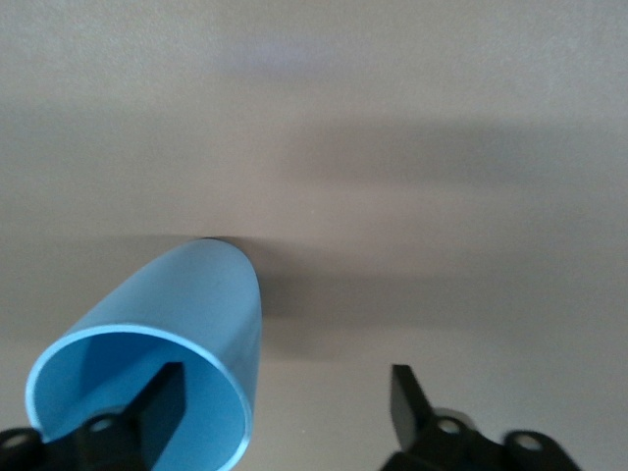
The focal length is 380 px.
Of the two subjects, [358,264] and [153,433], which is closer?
[153,433]

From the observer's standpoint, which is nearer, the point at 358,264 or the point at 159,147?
the point at 159,147

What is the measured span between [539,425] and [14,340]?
0.374 metres

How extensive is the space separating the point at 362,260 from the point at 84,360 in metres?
0.147

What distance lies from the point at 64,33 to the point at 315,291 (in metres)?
0.185

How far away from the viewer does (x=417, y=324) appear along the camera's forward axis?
0.803 ft

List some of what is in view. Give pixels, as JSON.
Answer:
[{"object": "cup", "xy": [168, 343]}]

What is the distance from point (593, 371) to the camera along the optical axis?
0.262m

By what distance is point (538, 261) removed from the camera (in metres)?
0.228

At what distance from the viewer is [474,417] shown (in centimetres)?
27.7

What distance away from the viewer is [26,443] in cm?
9.8

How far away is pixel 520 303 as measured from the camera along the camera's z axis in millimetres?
240

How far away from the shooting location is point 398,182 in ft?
0.684

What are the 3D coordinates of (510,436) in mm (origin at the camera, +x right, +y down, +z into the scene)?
(52, 54, 101)

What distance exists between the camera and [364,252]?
225mm

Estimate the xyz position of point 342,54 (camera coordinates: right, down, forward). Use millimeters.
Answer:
(13, -89, 184)

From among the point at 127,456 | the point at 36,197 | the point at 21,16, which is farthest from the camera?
the point at 36,197

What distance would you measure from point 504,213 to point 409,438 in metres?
0.148
